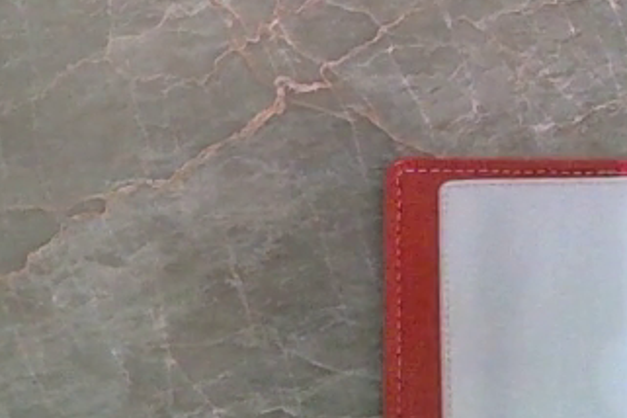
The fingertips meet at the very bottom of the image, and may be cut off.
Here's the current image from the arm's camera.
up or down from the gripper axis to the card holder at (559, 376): down
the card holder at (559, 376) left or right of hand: right
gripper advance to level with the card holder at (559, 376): 7.7 centimetres
